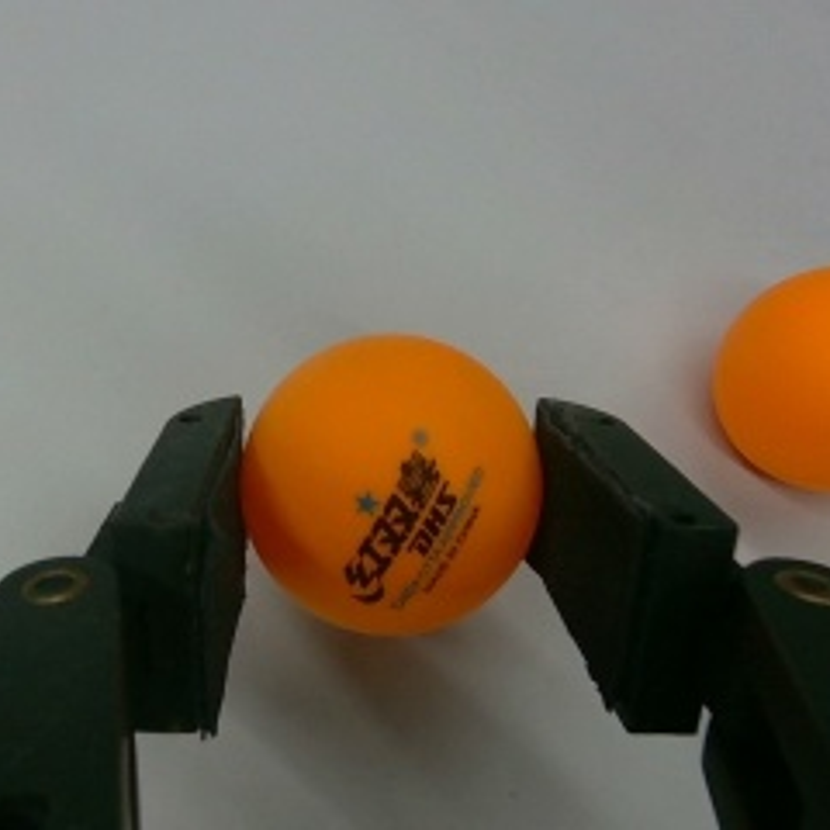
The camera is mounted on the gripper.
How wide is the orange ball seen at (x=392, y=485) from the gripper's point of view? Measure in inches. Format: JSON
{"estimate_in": 1.3}
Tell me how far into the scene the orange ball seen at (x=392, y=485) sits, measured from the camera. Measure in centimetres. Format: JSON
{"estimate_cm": 7.2}
